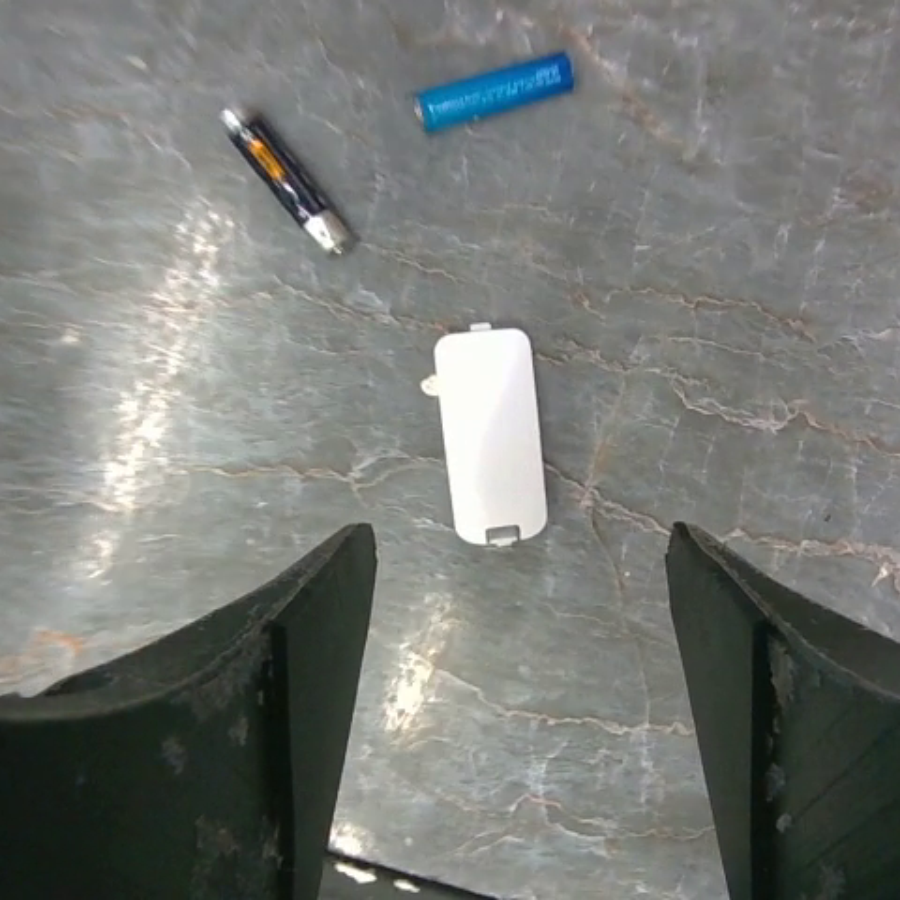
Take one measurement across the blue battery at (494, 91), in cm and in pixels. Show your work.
Real span ≈ 4.2 cm
Opposite edges: (418, 114), (573, 69)
Span in the image = √((573 − 418)² + (114 − 69)²) = 161 px
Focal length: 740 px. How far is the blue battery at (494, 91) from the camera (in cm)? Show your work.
Distance = focal length × real span ÷ span in the image = 740 × 4.2 ÷ 161 = 19.3 cm
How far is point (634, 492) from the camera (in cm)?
22.4
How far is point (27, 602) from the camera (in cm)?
20.7
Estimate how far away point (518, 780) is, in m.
0.237
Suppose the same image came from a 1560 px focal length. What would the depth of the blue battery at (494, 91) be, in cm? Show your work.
Distance = focal length × real span ÷ span in the image = 1560 × 4.2 ÷ 161 = 40.7 cm
